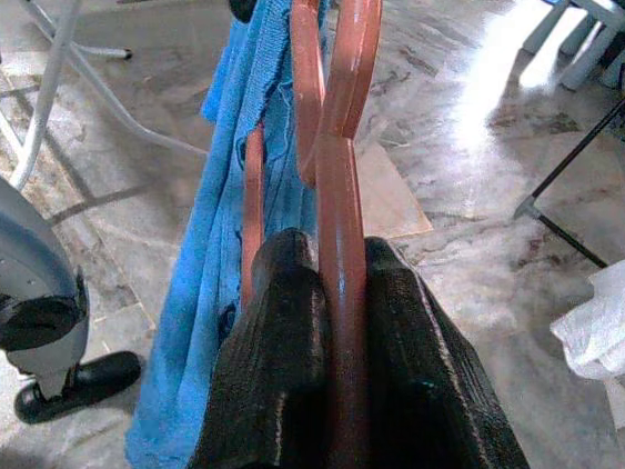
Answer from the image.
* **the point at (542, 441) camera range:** 33.7 in
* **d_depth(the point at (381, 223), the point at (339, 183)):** 39.5 in
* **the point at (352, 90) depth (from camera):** 3.5 in
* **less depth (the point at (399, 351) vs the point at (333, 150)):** the point at (399, 351)
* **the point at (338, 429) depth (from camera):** 2.5 in
